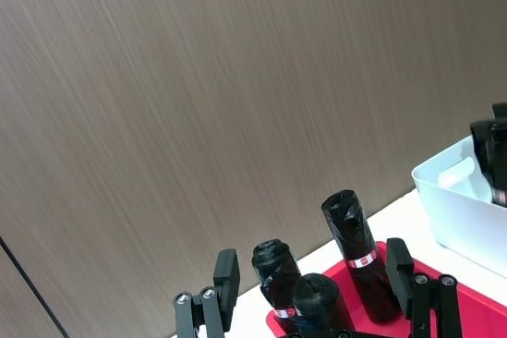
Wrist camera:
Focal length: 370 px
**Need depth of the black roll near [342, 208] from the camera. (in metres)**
0.401 metres

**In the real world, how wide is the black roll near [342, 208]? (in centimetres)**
3.8 centimetres

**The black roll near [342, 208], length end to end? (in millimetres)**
163 millimetres

